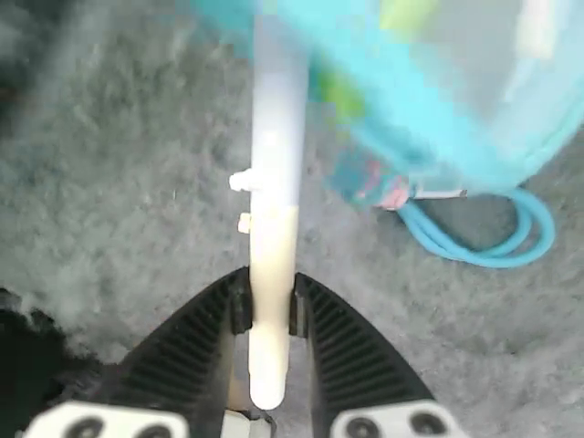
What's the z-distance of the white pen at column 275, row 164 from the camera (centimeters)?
11.0 cm
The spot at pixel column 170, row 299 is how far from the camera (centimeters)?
22.9 cm
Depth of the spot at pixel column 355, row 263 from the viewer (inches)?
8.3 in
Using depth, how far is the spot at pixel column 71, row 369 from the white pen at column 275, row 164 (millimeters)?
218 mm
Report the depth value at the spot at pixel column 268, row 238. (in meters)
0.119 m
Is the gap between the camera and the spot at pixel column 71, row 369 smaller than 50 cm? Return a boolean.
True
